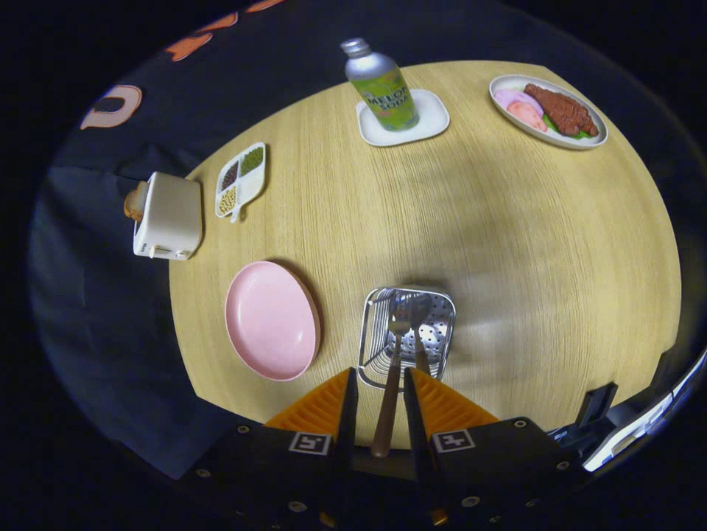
> Depth of the round pink plate near [271, 321] from the viewer (inches)?
15 inches
> Depth of the white square coaster near [432, 115] from the viewer (inches)?
11 inches
> Depth of the round light-wood desk near [526, 243] from the viewer (inches)?
9 inches
